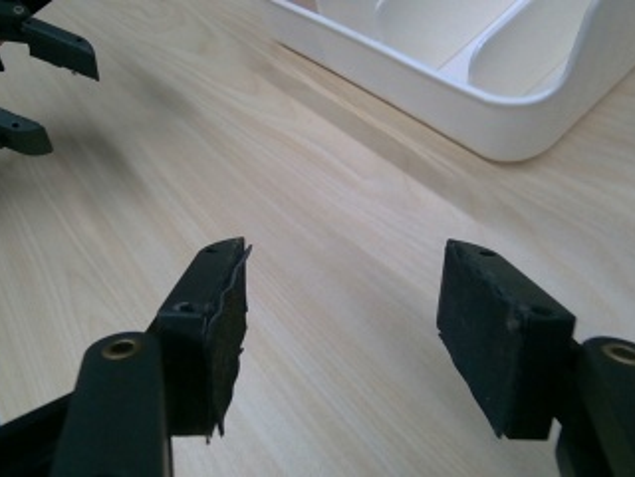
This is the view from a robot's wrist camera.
Distance from camera: which is greater, the surface at 594,26 or the surface at 50,217?
surface at 50,217
I need the actual distance from the tray seen at 497,110 to the surface at 328,237, not the on-screen one. (in centimetres) Digits only.
9.6
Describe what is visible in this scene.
Two black gripper jaws are held open above a light wood-grain surface, with nothing between them. Part of a white container with rounded compartments is at the top right. Parts of another black gripper-like device show at the left edge.
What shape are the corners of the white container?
The visible corner of the white container is rounded.
How far does the camera sit from the tray seen at 497,110 (centimetres)? Digits only.
17.6
Identify whichever of the surface at 44,452 and the surface at 457,112 lies farther from the camera.
surface at 457,112
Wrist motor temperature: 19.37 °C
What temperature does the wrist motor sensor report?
The wrist motor sensor reports 19.37 °C.
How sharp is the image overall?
Slightly soft and grainy
